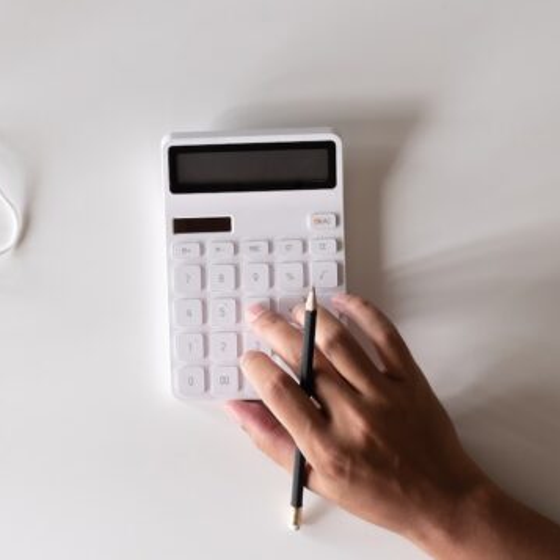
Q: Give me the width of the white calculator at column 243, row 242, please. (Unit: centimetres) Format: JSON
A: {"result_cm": 11.4}
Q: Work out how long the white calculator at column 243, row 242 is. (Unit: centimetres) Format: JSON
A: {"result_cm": 17.0}
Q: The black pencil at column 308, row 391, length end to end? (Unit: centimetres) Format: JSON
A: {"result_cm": 14.1}
